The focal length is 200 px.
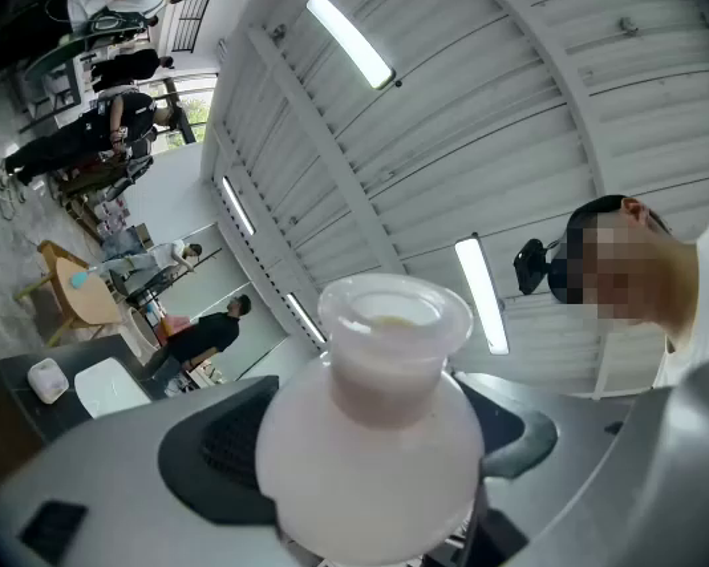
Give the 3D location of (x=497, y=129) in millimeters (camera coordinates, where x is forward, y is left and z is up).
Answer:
(969, -961, 1055)

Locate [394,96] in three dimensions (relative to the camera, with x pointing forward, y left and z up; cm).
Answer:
(121.9, -30.5, 149.0)

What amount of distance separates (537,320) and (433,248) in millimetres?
1244

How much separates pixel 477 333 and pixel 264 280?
454.5 centimetres

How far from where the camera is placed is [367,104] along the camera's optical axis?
137.5 centimetres

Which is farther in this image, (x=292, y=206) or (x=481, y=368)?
(x=292, y=206)

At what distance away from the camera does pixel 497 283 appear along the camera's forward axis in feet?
5.197

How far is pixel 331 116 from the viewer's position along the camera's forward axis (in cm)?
161.8

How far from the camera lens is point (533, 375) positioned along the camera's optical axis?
1.769 metres

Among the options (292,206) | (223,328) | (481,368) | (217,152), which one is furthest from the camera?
(217,152)

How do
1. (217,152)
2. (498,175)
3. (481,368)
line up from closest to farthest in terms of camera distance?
(498,175), (481,368), (217,152)

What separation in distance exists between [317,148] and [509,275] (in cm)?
210.3

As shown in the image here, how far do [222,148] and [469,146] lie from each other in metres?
3.725

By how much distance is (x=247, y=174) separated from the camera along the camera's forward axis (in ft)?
9.660

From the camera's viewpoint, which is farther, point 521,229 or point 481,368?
point 481,368

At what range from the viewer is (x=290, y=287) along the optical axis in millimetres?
4229

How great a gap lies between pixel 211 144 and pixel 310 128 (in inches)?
117.02

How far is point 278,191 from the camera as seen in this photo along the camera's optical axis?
2721 mm

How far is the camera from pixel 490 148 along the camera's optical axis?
107.1 cm

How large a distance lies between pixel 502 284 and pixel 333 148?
205.0 cm

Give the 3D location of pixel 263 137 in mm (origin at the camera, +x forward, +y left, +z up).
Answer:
(2286, 1279, 2017)

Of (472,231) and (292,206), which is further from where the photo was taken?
(292,206)

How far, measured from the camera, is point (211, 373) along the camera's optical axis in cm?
364.3
